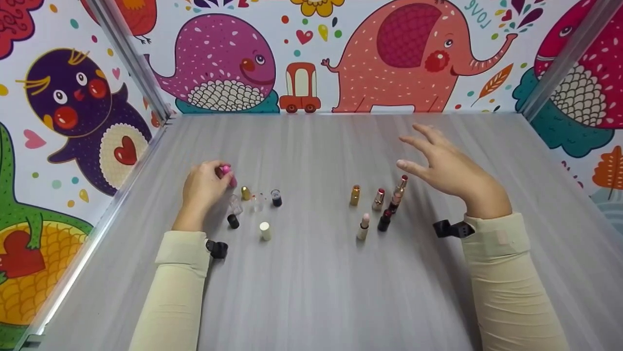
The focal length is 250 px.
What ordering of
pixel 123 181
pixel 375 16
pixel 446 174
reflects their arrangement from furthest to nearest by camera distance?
pixel 123 181
pixel 375 16
pixel 446 174

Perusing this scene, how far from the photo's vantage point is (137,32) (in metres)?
0.687

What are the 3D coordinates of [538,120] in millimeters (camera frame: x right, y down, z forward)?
(711, -159, 795)

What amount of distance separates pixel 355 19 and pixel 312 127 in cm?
30.6

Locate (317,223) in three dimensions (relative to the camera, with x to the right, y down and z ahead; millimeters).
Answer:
(12, 116, 567)

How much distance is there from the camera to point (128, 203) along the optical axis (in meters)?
0.615

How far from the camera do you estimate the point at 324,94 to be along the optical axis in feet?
2.682

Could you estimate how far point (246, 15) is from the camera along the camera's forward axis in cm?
65.4

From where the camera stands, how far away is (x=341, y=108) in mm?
849

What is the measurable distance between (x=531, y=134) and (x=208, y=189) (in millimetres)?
874

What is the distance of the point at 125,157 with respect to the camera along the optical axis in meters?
0.733

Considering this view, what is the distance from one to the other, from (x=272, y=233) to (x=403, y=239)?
0.925 feet

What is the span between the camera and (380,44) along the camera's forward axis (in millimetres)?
695

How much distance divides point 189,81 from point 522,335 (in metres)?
0.950

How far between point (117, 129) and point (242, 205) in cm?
43.3

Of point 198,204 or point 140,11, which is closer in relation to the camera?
point 198,204

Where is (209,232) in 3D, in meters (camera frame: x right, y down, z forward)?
(-0.227, 0.135, 0.562)

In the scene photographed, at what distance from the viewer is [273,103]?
0.845 metres

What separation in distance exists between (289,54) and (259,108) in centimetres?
21.8

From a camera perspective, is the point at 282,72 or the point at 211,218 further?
the point at 282,72

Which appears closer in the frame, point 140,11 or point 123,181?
point 140,11

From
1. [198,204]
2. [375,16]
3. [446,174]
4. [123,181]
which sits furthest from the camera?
[123,181]

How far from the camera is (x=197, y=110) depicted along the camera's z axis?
2.855ft
